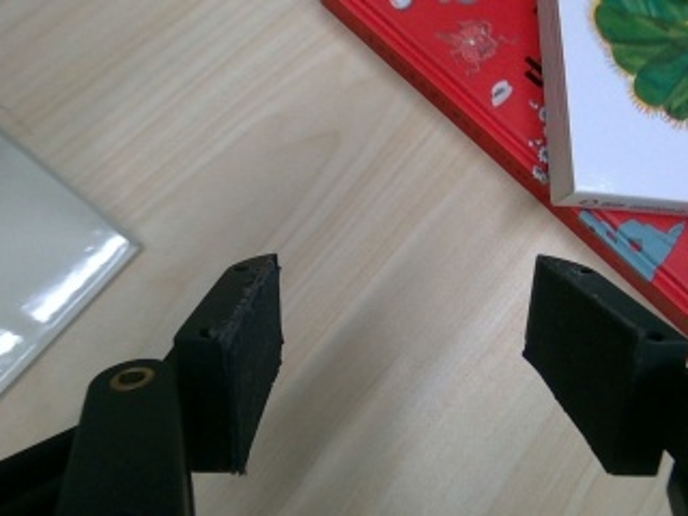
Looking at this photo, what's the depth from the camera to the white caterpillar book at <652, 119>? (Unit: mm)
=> 170mm
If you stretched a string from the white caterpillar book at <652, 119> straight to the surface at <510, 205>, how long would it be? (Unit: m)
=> 0.061m
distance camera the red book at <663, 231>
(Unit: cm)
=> 17.6cm
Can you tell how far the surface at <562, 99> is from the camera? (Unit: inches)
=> 6.8in
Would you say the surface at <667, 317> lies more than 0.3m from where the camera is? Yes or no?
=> no
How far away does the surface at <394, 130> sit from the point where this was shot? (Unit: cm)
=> 18.9cm
